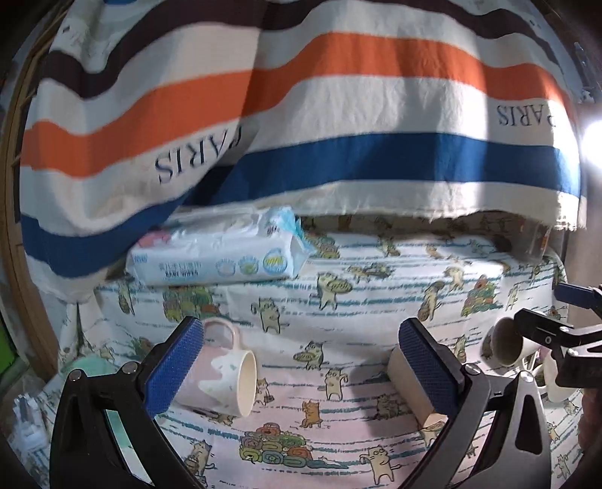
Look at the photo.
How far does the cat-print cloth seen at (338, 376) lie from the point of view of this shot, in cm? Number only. 27.9
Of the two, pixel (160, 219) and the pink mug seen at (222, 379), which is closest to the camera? pink mug seen at (222, 379)
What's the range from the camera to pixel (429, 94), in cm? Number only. 20.5
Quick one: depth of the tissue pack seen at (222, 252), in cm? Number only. 21.8
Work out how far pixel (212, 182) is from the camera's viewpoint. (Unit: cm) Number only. 29.2
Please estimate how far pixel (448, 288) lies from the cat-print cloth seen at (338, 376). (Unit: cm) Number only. 18.6
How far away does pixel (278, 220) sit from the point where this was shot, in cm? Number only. 25.4
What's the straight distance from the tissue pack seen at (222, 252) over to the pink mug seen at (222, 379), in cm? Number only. 12.8
